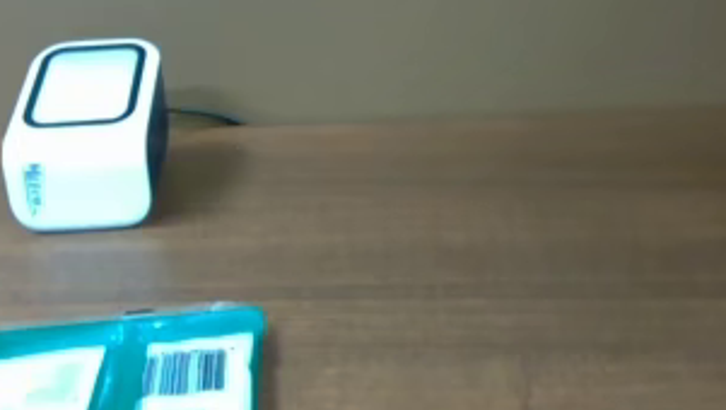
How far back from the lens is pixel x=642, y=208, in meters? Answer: 0.490 meters
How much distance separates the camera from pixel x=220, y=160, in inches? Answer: 22.7 inches
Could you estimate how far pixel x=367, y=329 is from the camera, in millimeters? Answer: 400 millimeters
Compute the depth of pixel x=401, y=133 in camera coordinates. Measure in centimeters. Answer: 60.4 centimeters
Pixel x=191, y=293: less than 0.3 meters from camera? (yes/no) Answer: no
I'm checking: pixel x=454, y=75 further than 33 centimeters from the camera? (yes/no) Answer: yes
